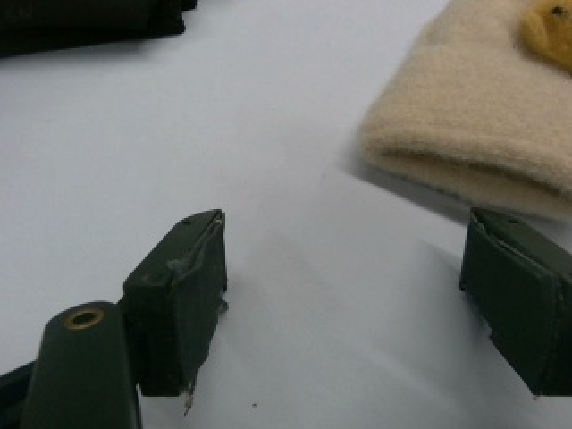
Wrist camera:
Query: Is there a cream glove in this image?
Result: yes
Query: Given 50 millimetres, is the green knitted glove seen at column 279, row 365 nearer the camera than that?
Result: not in this picture
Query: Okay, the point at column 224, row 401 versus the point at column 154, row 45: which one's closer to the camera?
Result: the point at column 224, row 401
